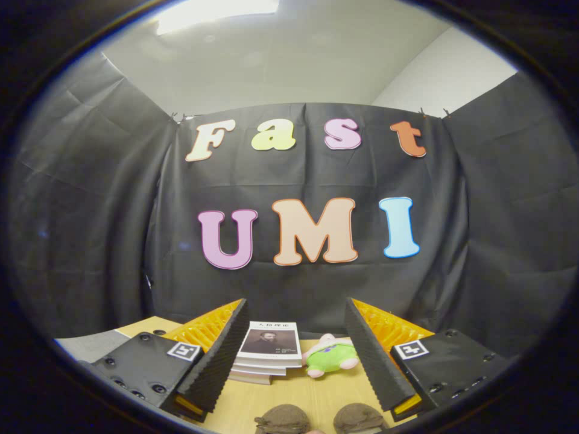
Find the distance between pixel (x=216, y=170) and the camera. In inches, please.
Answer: 39.4 in.
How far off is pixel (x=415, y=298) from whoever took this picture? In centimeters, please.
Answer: 67.9 cm.
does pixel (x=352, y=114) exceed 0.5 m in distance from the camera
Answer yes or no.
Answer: Yes.
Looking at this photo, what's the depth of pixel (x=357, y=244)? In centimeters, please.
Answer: 81.6 cm.
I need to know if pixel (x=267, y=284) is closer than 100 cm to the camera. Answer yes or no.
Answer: Yes.
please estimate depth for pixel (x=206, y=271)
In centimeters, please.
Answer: 87.3 cm.
